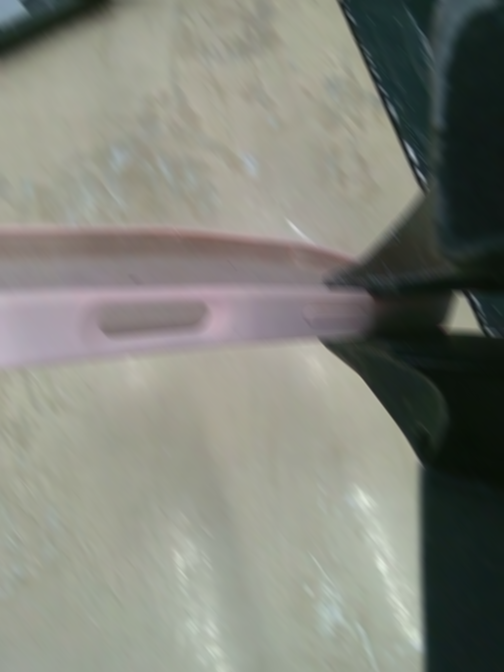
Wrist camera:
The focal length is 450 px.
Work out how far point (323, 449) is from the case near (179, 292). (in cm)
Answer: 25.5 centimetres
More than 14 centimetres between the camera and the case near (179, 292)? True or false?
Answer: false
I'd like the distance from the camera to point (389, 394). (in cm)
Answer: 9.2 centimetres
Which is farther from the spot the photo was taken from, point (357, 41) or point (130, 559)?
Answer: point (357, 41)
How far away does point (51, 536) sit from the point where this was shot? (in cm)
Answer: 27.8 centimetres
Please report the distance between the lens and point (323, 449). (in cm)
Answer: 31.2 centimetres
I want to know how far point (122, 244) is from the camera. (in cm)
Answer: 13.1 centimetres
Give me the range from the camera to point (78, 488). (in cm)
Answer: 28.6 centimetres
